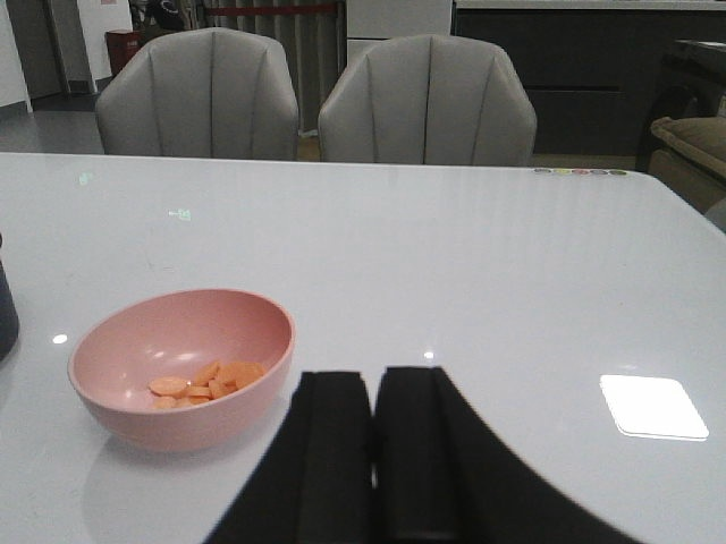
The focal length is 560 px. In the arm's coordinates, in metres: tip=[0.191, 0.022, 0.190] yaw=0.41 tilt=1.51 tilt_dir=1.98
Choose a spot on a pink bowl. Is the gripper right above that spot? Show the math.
Pink bowl: pixel (167, 334)
Spot straight below the gripper: (374, 411)
Error right in the image ≈ -0.151 m
Error up in the image ≈ 0.251 m
Image right, in the arm's axes = (cos(yaw), sin(yaw)) = (cos(0.41), sin(0.41)) = (0.917, 0.399)
Image up, in the arm's axes = (-sin(yaw), cos(yaw)) = (-0.399, 0.917)
Move = error right × image right + error up × image up = -0.151 × (0.917, 0.399) + 0.251 × (-0.399, 0.917) = (-0.239, 0.170) m
Goal = tip + move = (0.191, 0.022) + (-0.239, 0.170) = (-0.048, 0.192) m
Length of the move = √((-0.239)² + 0.170²) = 0.293 m
Lined up (within 0.02 m)? 0.293 ≥ 0.02, so no
